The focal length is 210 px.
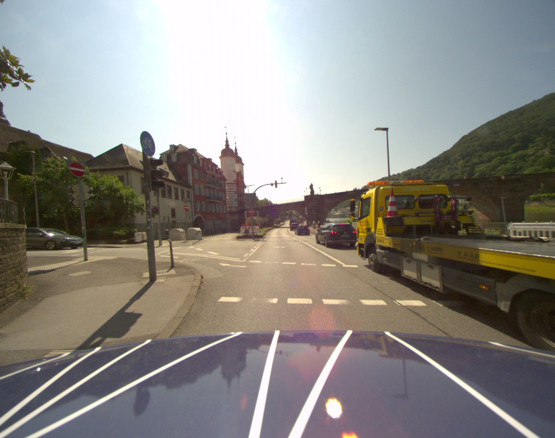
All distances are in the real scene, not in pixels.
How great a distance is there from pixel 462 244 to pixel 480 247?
0.33 m

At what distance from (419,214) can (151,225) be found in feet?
112

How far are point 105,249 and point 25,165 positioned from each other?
44.2ft

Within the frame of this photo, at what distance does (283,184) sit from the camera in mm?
24682

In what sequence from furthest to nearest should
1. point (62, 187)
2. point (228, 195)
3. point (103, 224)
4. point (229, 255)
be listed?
point (228, 195) > point (103, 224) > point (62, 187) > point (229, 255)

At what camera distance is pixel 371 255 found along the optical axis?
21.4 feet

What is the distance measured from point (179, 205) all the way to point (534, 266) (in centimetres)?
4316

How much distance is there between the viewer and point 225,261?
9308 mm

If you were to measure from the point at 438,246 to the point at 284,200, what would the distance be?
65.1 metres

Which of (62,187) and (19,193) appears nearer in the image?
(62,187)

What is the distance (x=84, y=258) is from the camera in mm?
10301

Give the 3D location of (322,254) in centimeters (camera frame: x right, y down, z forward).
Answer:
(234, 184, 1103)

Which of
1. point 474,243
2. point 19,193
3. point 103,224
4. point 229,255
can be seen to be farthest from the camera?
point 103,224

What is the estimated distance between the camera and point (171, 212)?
121 ft

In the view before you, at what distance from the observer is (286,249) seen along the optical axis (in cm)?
1348

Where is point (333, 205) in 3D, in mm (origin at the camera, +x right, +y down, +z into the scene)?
(17530, -4214, 66972)

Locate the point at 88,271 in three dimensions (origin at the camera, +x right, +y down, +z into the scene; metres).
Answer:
(-6.60, 1.83, 7.41)

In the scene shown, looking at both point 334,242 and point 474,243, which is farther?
point 334,242

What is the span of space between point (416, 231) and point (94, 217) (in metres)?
31.7

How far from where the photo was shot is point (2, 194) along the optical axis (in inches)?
733

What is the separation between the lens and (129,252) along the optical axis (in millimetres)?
13302

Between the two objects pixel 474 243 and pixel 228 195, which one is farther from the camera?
pixel 228 195

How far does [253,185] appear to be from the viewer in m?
30.0
